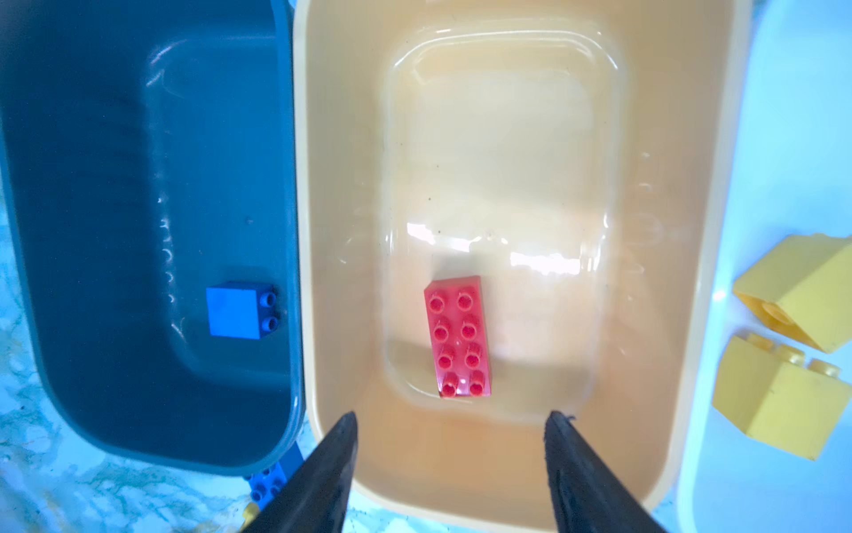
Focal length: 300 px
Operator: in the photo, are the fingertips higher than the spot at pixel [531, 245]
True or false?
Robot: False
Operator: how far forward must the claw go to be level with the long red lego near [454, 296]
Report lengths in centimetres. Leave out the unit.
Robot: 8.0
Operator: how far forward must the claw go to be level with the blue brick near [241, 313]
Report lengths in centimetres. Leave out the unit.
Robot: 9.9
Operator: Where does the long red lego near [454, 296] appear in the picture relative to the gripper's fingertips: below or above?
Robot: Above
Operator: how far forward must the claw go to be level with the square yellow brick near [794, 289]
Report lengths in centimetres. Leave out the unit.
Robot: 5.0
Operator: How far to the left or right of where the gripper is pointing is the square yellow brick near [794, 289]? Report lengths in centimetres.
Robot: right: 15.8
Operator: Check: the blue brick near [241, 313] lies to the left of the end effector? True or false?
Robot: True
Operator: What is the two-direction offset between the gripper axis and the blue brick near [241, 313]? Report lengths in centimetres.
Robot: left: 13.3 / down: 2.9
